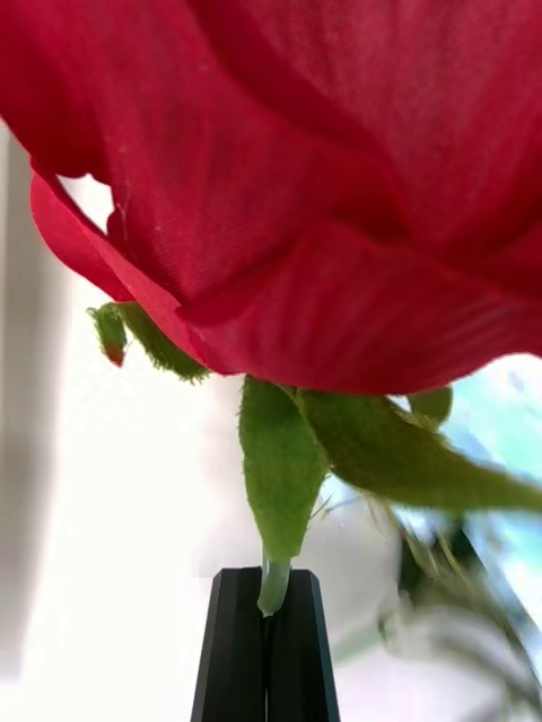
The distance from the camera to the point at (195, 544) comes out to 18.6 centimetres.
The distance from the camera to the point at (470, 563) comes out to 18.7 centimetres.
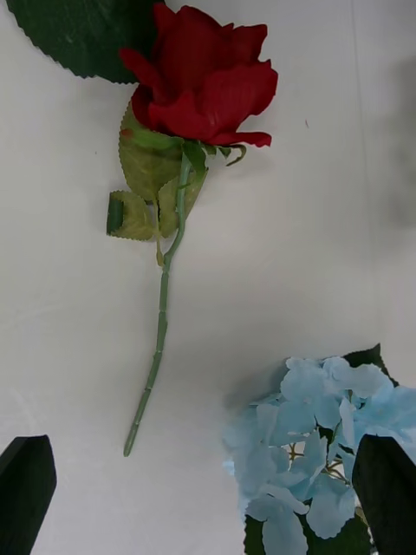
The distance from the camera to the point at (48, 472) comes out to 10.0 centimetres.
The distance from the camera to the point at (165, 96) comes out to 17.3 centimetres.
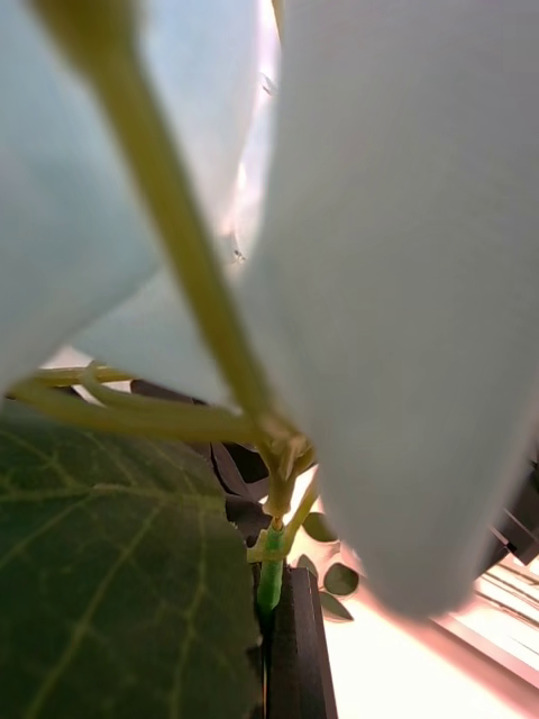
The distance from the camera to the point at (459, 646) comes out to 56.8 centimetres.
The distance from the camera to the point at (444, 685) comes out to 50.7 centimetres.
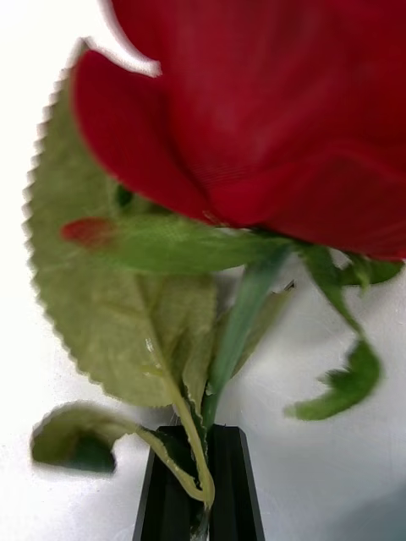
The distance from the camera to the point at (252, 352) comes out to 10.0 centimetres.
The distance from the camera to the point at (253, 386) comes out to 10.2 centimetres.
